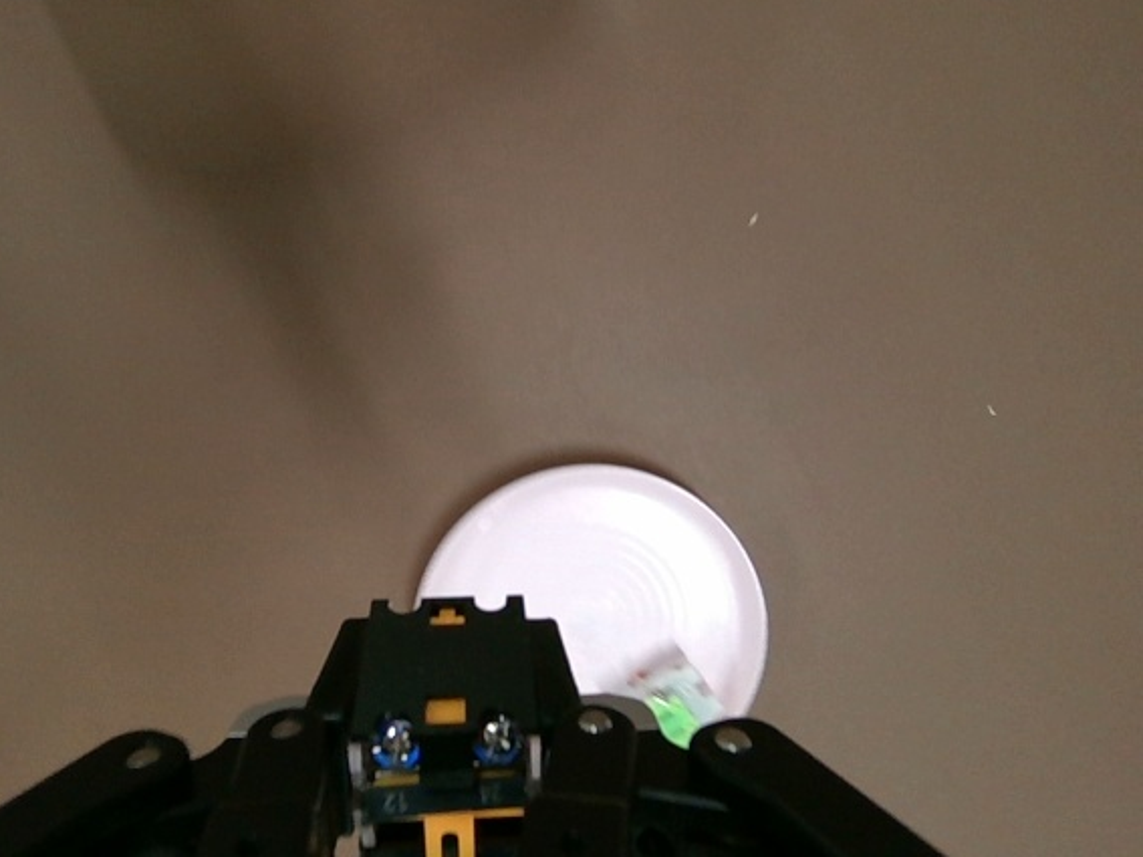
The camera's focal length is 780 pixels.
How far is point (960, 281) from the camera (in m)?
0.400
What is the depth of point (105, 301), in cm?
39.2
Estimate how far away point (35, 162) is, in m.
0.384
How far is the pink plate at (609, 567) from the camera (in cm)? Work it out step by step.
Real size ≈ 17.6 cm
Edge pixels: (478, 503), (764, 665)
Apparent size = √((764 - 478)² + (665 - 503)²) = 329 px
Distance from the camera = focal length × real size / apparent size = 780 × 17.6 / 329 = 41.7 cm
